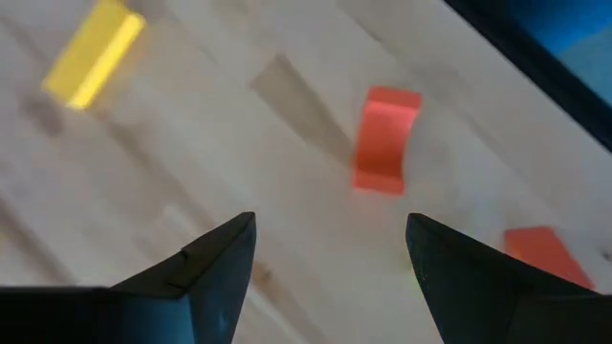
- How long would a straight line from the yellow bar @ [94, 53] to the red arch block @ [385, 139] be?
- approximately 20.2 cm
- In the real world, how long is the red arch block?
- approximately 6.2 cm
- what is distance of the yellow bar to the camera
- approximately 20.5 cm
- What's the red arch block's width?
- approximately 3.2 cm
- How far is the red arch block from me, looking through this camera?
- approximately 19.7 cm
